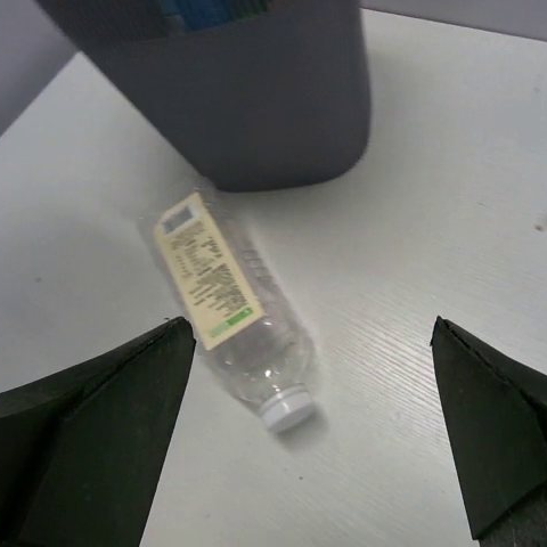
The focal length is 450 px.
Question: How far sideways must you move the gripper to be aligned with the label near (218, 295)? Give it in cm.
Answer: 8.1 cm left.

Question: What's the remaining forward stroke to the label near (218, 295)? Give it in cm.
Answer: 12.5 cm.

